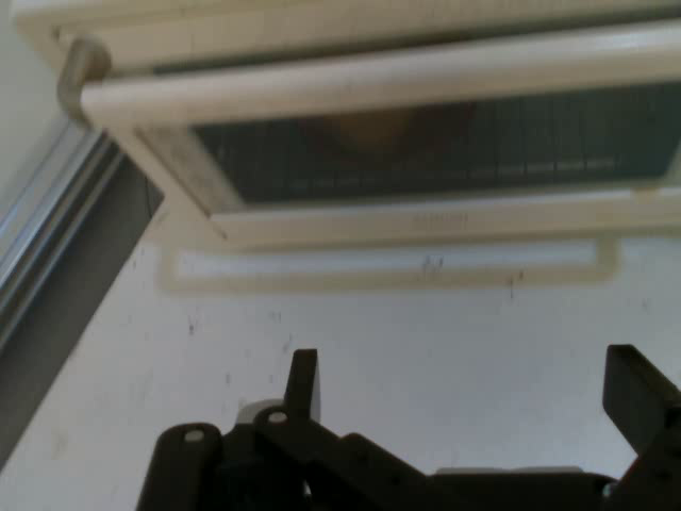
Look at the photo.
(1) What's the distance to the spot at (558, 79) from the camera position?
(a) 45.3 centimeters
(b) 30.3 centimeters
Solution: b
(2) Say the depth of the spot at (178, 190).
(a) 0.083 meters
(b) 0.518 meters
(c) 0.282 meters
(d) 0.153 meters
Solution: b
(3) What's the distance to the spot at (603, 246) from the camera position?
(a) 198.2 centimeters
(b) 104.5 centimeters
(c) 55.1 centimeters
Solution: c
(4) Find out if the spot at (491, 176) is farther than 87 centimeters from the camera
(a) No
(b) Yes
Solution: a
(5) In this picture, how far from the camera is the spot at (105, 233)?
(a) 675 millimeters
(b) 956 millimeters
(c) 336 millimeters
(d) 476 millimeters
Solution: a
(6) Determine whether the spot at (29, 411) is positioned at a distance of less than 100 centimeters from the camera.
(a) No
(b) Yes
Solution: b
